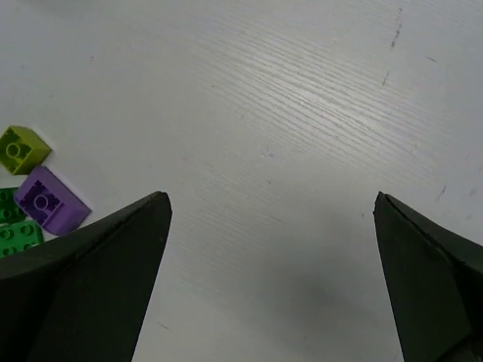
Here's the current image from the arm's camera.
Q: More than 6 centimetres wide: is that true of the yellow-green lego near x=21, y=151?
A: no
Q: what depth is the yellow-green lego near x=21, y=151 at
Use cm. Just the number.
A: 33.3
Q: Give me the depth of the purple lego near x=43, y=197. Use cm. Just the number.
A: 32.9
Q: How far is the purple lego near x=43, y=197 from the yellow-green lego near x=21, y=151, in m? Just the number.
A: 0.046
